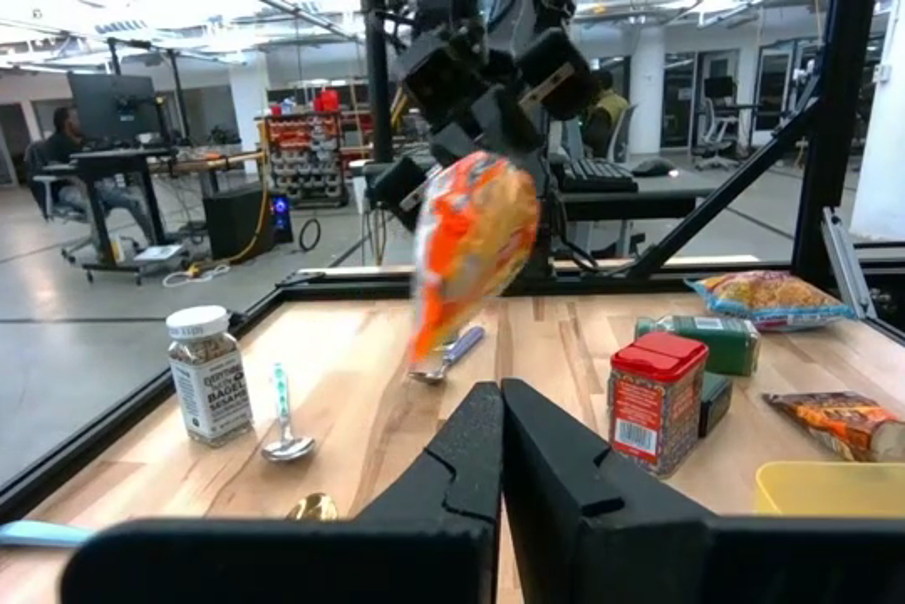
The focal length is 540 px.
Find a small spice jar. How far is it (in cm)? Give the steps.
Location: (205, 354)
Edge pixels: (192, 307), (226, 442)
Apparent size = sqrt((226 - 192)**2 + (442 - 307)**2) = 139 px
Real size ~ 11.5 cm
Depth = focal length * real size / apparent size = 540 * 11.5 / 139 = 44.7 cm
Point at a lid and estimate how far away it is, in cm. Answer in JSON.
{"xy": [198, 321], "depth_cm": 42.2}
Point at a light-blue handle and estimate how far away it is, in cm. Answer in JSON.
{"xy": [27, 534], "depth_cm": 34.4}
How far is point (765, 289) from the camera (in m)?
0.601
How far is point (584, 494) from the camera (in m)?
0.062
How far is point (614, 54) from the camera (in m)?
4.299
